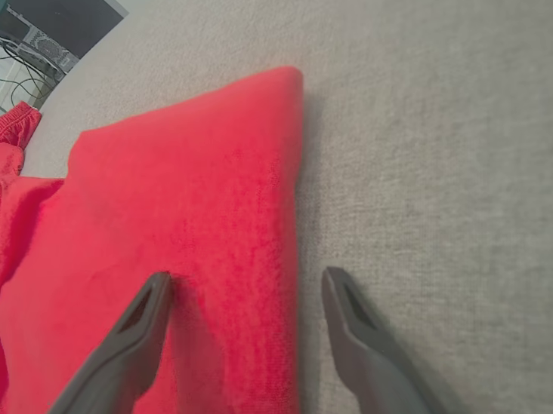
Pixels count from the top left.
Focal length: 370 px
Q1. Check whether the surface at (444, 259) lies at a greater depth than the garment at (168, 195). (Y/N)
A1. N

